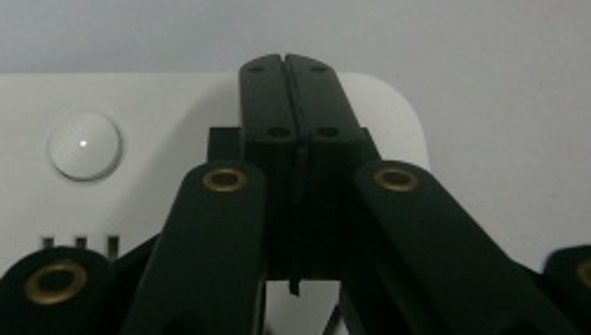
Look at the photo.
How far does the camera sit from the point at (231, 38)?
14.6 centimeters
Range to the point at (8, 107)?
10.2 centimeters
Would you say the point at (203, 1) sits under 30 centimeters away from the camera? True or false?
true
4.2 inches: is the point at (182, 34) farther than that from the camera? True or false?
true
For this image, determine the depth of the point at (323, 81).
9.8 centimeters
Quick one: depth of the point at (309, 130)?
8.5 centimeters
